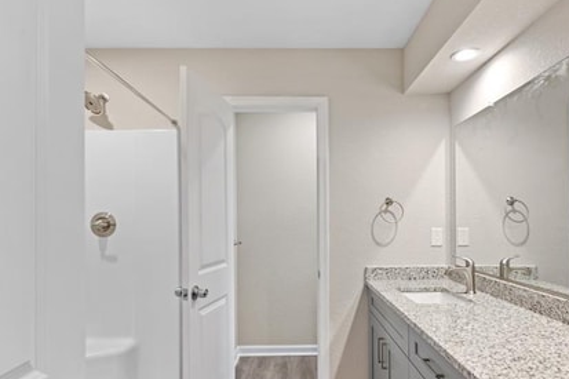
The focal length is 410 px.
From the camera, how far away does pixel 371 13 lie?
237cm

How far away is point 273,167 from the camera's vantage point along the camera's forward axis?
13.0 ft

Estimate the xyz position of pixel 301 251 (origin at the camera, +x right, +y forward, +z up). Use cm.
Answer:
(16, 389, -61)

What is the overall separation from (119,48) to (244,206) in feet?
5.58

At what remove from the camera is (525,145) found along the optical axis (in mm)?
1933

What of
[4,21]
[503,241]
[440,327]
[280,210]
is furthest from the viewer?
[280,210]

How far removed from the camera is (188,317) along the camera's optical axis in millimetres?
1946

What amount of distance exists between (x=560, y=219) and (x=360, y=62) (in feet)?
5.35

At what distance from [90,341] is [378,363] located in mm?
1786

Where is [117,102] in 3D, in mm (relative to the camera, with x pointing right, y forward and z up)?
(-1083, 2759, 551)

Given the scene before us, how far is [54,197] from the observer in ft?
2.19

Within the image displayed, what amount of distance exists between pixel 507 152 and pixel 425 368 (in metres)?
1.24

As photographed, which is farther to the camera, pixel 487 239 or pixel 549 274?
pixel 487 239

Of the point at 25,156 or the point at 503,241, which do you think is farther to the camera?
the point at 503,241

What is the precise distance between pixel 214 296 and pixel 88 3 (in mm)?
1702

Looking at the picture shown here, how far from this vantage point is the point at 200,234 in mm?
2131

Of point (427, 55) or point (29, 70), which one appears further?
point (427, 55)

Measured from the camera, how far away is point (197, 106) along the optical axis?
7.21 ft

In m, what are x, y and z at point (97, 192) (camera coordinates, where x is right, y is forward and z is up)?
(-1.17, 2.58, -0.03)

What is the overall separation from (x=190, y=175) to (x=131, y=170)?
0.73 metres

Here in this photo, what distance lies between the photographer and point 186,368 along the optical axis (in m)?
1.92

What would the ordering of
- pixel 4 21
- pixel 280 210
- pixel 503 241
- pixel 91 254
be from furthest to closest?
pixel 280 210, pixel 91 254, pixel 503 241, pixel 4 21

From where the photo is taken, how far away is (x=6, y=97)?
570mm
